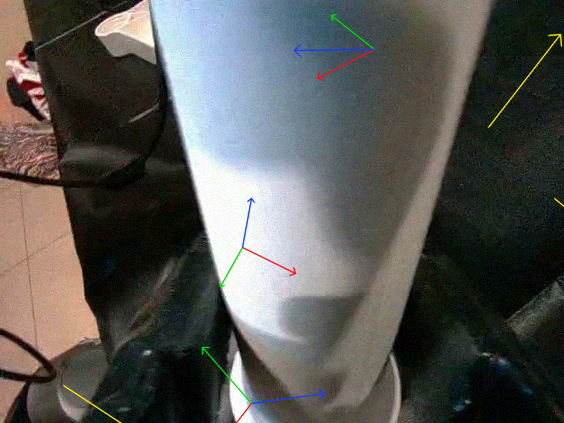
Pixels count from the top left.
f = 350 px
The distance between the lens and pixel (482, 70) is 10.4 in.
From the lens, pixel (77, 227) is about 11.5 in away.
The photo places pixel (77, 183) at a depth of 12.9 in.
